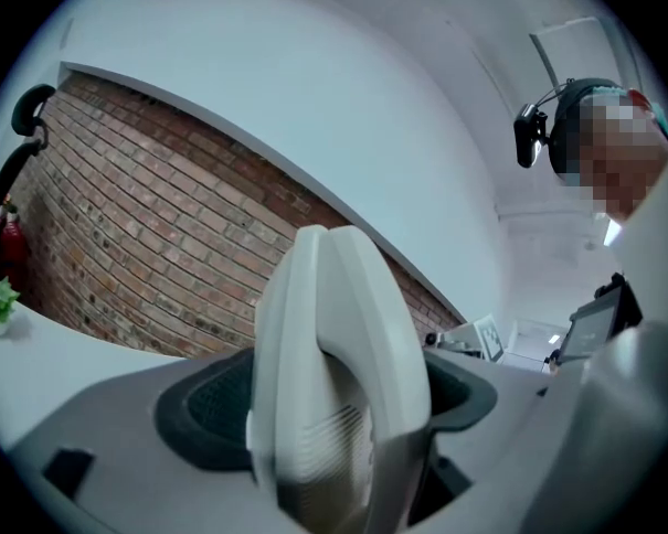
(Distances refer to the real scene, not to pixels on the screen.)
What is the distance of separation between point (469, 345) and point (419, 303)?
3.128ft

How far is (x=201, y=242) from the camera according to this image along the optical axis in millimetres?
486

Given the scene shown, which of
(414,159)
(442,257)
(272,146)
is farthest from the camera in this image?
(442,257)

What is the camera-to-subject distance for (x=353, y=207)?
0.578 m

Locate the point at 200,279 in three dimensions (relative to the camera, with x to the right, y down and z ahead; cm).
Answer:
(-46.6, 4.3, 49.0)

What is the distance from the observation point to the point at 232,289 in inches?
21.36

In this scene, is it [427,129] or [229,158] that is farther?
[427,129]

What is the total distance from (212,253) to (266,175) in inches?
13.67

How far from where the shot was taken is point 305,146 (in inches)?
18.94

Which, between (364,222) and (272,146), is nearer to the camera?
(272,146)

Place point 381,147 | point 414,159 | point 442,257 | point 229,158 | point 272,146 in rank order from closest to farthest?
point 272,146
point 229,158
point 381,147
point 414,159
point 442,257

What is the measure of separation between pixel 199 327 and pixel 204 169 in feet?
1.889

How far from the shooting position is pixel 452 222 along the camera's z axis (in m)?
0.887

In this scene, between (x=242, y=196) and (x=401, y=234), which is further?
(x=401, y=234)

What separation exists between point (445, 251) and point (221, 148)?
1193 mm

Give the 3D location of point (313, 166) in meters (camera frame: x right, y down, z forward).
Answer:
(-0.069, -0.334, 0.500)

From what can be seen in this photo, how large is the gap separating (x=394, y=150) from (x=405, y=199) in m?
0.233

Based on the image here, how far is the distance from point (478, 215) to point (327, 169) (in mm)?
1372

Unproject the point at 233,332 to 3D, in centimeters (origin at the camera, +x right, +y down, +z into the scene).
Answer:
(-37.8, 24.6, 54.6)

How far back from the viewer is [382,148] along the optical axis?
616 millimetres

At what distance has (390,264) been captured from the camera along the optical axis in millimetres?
853

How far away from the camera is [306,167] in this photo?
0.491m

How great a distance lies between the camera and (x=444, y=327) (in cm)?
119.9
